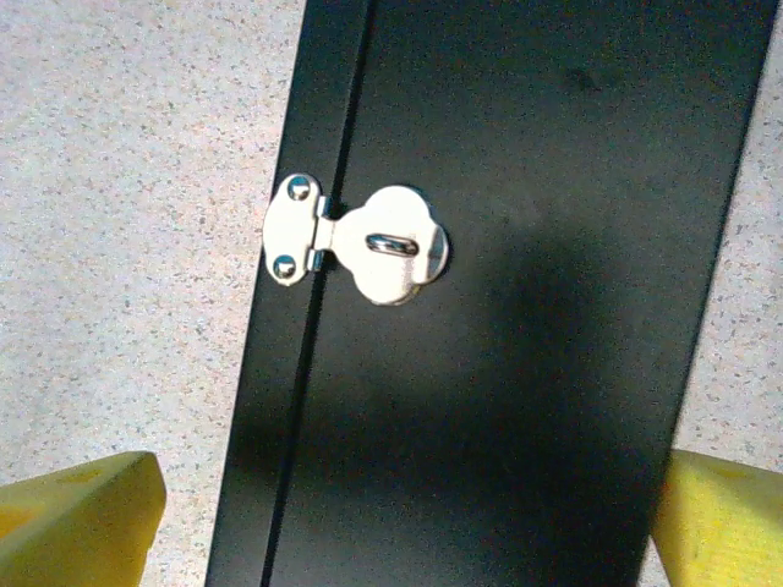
forward gripper travel left to the silver hasp at (365, 245) (centimeters): 2.4
L/R offset from the fingertips to the silver hasp at (365, 245) (centimeters; count left as positive): 0.7
